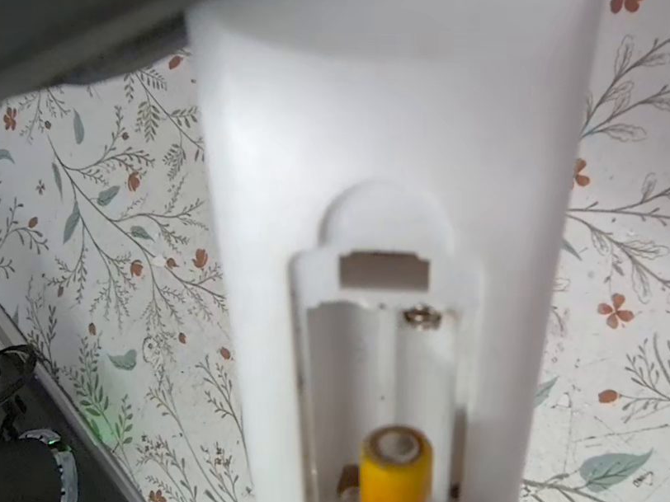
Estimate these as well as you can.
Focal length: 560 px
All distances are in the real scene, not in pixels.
The segment joining the point at (403, 196) and the point at (373, 144) has a length of 0.7 centimeters.
The segment joining the point at (369, 63) and the point at (86, 293) has a length of 40.3 centimeters.
The segment joining the point at (433, 244) and the point at (326, 99) has a length of 2.1 centimeters.
The point at (451, 57) lies at roughly 6.1 centimeters from the camera.
In this image, the depth of the point at (403, 196) is roughly 6.7 centimeters.
In camera coordinates, the point at (86, 293) has a depth of 41.9 centimeters.
The picture puts the point at (369, 63) at a depth of 6.2 centimeters.
The z-distance from the camera to the point at (433, 244) is 6.9 centimeters.
